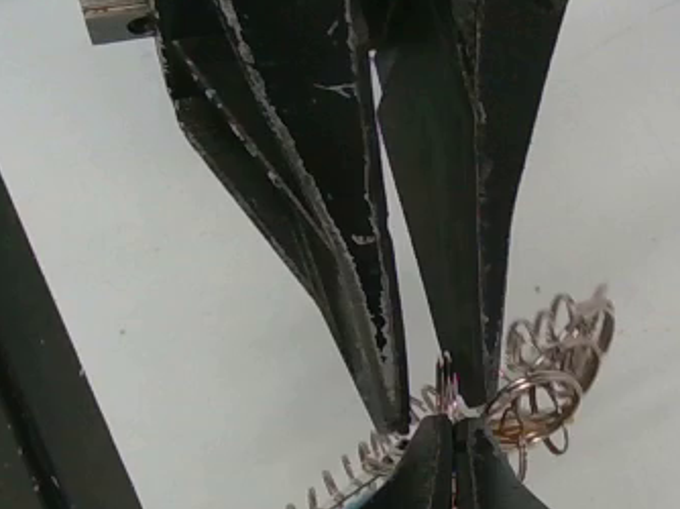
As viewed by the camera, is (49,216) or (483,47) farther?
(49,216)

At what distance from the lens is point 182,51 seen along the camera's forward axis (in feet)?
0.491

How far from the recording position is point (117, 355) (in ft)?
1.412

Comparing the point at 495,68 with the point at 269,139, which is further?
the point at 269,139

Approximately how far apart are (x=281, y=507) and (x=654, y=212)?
11.38 inches

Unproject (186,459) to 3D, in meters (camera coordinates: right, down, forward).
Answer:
(-0.078, 0.105, 0.414)

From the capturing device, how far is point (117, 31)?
16.7cm

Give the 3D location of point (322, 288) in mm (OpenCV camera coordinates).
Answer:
(-3, 6, 152)

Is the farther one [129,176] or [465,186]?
[129,176]

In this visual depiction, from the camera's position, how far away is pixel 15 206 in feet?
1.495

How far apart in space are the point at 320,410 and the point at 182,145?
0.556ft

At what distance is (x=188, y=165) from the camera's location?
18.52 inches

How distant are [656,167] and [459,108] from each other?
0.415 meters

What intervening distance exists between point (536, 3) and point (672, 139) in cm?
43.6

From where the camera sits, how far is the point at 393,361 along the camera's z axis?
0.460 feet

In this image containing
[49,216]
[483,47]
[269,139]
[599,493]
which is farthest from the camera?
[49,216]

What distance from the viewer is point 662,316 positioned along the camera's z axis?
46.2cm

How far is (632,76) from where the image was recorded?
0.522 m

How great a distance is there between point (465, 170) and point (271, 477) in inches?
12.40

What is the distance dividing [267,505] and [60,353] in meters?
0.132

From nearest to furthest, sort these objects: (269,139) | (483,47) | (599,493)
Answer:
(483,47) → (269,139) → (599,493)

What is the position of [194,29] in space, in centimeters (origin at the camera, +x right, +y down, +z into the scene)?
(-2.4, -3.8, 14.6)

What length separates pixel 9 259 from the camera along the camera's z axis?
1.459 ft
